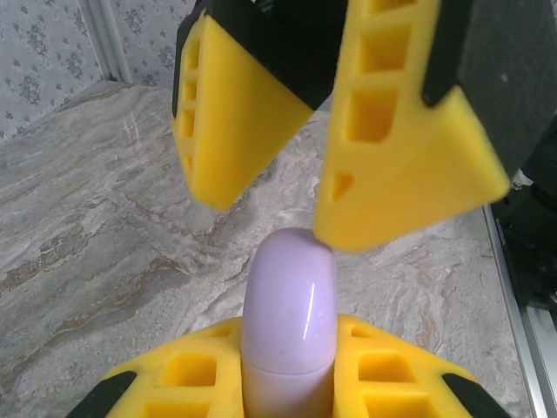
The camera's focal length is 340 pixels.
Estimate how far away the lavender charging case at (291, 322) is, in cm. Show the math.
True span ≈ 1.9 cm
Edge pixels: (242, 322), (336, 322)
Apparent span = 336 - 242 = 94 px
Depth = focal length * true span / apparent span = 340 * 1.9 / 94 = 6.9 cm
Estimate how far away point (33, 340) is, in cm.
30.3
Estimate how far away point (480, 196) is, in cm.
6.3
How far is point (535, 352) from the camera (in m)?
0.31
